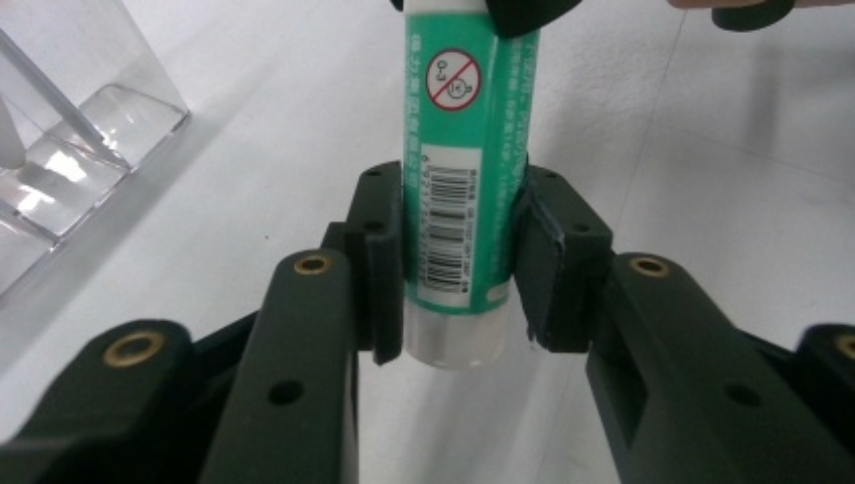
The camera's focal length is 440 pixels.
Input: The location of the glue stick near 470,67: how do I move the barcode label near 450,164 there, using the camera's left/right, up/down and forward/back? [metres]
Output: Right by 0.004 metres / up by 0.017 metres / back by 0.006 metres.
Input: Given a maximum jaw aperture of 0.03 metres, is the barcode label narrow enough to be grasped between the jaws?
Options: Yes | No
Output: Yes
